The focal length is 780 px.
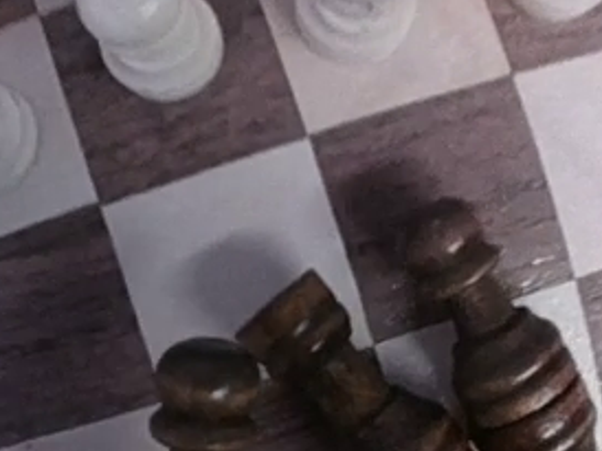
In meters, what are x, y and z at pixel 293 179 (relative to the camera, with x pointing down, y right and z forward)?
(-0.006, -0.001, 0.107)

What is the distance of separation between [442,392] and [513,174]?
0.104ft

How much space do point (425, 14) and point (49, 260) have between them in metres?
0.064

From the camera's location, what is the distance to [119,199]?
0.107 meters

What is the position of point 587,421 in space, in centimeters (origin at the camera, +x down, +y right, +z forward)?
(2.3, 3.7, 9.2)

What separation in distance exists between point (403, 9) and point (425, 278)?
3.4cm

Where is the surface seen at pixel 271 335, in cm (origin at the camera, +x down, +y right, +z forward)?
(1.3, -0.4, 9.5)

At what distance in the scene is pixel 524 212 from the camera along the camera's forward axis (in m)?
0.107

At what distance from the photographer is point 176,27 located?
0.090 m

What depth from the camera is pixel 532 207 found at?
10.7 cm

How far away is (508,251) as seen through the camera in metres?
0.107

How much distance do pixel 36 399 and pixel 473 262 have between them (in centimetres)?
6.4

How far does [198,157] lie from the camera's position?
4.22 inches

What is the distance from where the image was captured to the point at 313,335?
0.095 m

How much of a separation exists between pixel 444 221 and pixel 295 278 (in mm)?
23

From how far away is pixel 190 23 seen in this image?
0.095 metres

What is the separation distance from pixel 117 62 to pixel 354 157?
0.113ft

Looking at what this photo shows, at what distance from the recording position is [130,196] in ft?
0.351
